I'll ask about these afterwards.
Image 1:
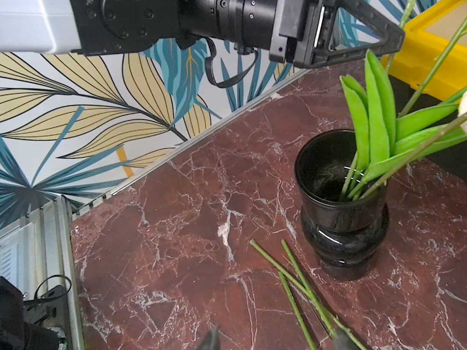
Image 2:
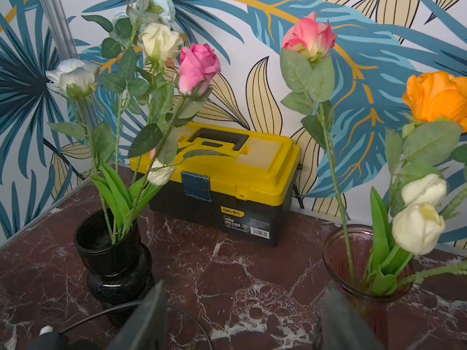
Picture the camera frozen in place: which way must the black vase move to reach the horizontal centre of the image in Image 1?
left
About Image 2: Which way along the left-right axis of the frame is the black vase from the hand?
left
